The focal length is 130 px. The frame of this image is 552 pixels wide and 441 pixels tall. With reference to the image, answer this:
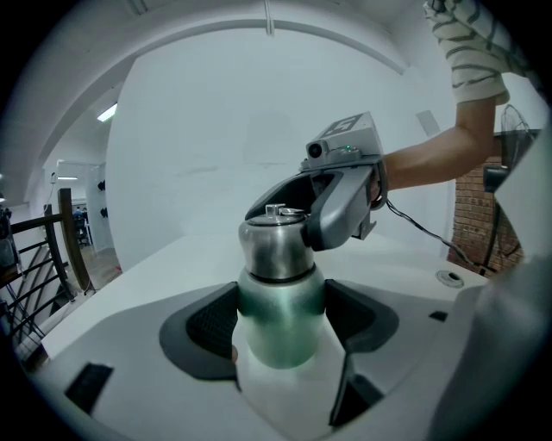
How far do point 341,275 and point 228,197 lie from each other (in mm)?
489

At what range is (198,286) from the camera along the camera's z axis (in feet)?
0.71

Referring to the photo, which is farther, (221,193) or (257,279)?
(221,193)

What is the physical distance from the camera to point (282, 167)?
1.750ft

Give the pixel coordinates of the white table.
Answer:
[147, 281]

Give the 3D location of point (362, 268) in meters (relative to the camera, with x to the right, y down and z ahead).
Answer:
(0.198, 0.114, 0.261)

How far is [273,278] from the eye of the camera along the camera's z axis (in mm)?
84

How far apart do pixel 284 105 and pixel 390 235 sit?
2.913 feet

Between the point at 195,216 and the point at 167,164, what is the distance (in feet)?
0.93

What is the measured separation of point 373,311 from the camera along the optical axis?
5.3 centimetres

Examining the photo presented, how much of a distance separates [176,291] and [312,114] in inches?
31.69

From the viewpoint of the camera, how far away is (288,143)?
1.705ft

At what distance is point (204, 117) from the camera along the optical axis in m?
0.45

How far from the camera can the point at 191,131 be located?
0.45m

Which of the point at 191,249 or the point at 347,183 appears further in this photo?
the point at 191,249

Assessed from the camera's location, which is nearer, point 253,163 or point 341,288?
point 341,288

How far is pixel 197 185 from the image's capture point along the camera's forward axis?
0.50 meters

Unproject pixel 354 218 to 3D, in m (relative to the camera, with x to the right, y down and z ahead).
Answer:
(0.052, -0.001, 0.080)
